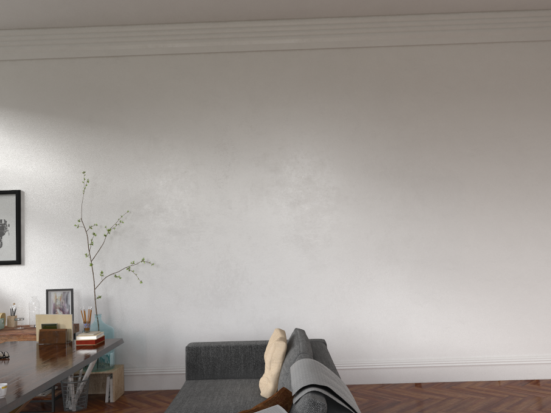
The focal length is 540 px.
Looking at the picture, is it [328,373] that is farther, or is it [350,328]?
[350,328]

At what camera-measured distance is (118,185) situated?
5902 millimetres

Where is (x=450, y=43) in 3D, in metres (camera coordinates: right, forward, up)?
(1.92, 5.96, 1.79)

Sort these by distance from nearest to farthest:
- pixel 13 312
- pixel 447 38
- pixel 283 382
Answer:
pixel 283 382, pixel 13 312, pixel 447 38

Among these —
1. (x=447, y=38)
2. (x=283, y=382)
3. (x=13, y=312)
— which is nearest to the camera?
(x=283, y=382)

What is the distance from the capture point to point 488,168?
5.87m

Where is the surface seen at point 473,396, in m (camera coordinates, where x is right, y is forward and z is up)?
(1.88, 5.10, -1.82)

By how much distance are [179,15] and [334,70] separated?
178 cm

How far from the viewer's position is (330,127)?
233 inches

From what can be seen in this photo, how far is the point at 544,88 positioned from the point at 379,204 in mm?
2199

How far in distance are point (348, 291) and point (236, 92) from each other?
98.5 inches

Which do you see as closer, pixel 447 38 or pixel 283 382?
pixel 283 382

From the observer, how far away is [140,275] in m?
5.83

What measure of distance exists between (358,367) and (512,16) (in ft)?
13.7

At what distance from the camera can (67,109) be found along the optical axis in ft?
19.6

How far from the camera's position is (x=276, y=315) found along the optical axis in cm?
578

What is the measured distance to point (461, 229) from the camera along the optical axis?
583 centimetres

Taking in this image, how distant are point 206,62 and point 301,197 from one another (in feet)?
6.01

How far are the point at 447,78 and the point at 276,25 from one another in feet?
6.44

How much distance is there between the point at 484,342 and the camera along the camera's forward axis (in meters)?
5.73

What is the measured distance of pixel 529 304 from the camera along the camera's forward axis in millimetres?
5758

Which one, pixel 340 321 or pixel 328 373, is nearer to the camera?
pixel 328 373

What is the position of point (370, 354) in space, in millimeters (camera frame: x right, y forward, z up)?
(1018, 5736, -1591)
